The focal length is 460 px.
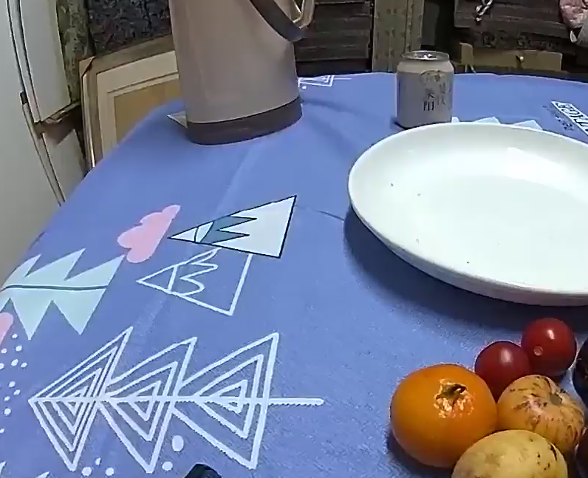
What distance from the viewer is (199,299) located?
0.303 meters

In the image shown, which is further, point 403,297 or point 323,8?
point 323,8

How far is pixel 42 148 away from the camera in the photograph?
1.394 m

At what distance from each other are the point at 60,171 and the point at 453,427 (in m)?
1.657

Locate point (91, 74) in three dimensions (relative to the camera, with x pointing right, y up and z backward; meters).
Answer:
(-0.754, 0.618, -1.462)

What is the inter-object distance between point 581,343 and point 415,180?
20.2 cm

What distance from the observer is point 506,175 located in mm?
376

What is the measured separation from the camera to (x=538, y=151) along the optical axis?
1.264 feet

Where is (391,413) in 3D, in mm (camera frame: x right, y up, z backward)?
(39, -72, -175)

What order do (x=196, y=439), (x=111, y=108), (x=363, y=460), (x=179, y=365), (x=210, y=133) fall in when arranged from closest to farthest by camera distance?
(x=363, y=460) → (x=196, y=439) → (x=179, y=365) → (x=210, y=133) → (x=111, y=108)

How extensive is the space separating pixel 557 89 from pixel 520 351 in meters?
0.641

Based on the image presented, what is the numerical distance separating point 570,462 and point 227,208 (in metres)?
0.332

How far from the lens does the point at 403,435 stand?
6.57 inches

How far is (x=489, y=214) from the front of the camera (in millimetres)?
325

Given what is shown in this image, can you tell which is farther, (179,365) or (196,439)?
(179,365)

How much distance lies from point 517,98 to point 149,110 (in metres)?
1.232

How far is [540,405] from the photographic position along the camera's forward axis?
156 millimetres

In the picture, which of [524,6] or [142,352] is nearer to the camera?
[142,352]

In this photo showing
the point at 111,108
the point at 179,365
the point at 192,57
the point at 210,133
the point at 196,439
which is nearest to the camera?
the point at 196,439

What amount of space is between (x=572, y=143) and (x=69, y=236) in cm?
48.9

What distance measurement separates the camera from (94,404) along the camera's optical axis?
23.8 centimetres

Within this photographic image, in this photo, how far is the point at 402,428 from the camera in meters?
0.167

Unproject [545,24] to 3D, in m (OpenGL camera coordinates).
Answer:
(0.756, 0.764, -1.229)
